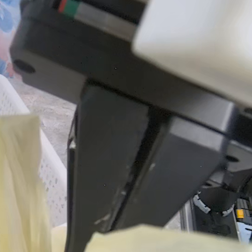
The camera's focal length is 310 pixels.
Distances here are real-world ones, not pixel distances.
Determine the distance from point [75, 77] to point [110, 66].
Answer: 0.4 inches.
Tell me the distance from the viewpoint to point [180, 150].
A) 3.7 inches
B) 7.9 inches
C) 1.7 inches
Answer: A)
depth from camera for point [106, 83]
A) 10.5 inches
B) 17.9 inches
C) 3.6 inches
D) 6.2 inches
Answer: C)
